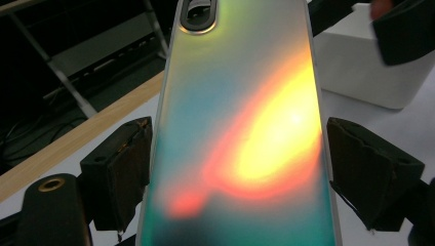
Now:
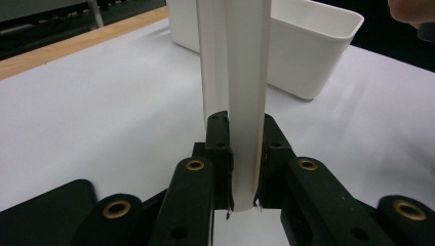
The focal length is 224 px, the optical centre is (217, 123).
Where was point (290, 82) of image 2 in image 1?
[375, 94]
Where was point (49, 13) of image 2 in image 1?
[127, 48]
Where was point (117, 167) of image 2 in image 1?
hidden
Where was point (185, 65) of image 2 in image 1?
hidden
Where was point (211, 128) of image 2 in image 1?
on the gripper
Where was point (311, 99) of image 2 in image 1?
[401, 109]
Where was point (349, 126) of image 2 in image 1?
out of view
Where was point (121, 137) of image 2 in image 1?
hidden
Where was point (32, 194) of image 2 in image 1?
hidden
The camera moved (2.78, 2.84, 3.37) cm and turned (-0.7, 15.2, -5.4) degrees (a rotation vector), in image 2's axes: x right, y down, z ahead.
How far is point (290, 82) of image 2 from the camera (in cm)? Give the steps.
In image 1: (375, 94)
Lens distortion: small
Without the rotation = (375, 94) rotated by (0.7, -15.2, 5.4) degrees = (300, 106)
Disparity in y = 106 − 82 = 24 px
Pixels from centre = 106 − 123 = -17 px
Depth = (focal length × move down − pixels from centre × move ahead) / disparity = (224 × 2.84 − (-17) × 3.37) / 24 = (636.16 − (-57.29)) / 24 = 693.45 / 24 = 28.9 cm
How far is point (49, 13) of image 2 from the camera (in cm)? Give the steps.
In image 1: (127, 48)
Lens distortion: small
Without the rotation = (127, 48) rotated by (0.7, -15.2, 5.4) degrees = (57, 20)
Disparity in x = 57 − 49 = 8 px, too small to triangulate
Depth by eye ≈ 144.6 cm
